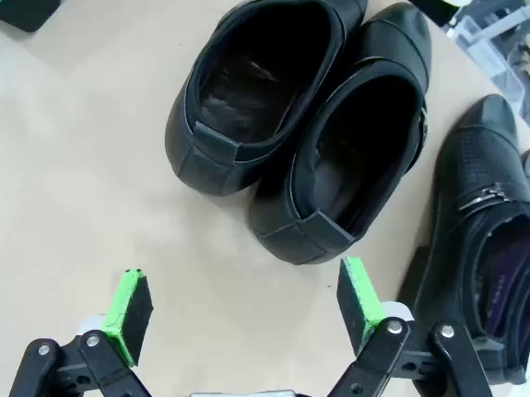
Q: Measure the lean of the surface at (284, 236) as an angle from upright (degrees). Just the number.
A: 20
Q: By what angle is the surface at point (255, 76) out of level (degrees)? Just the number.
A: 7
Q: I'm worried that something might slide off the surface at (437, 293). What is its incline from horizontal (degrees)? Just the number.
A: 88
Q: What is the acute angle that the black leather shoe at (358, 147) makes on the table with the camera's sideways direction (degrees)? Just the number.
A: 54
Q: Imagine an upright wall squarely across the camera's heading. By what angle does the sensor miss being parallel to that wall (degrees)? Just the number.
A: 77
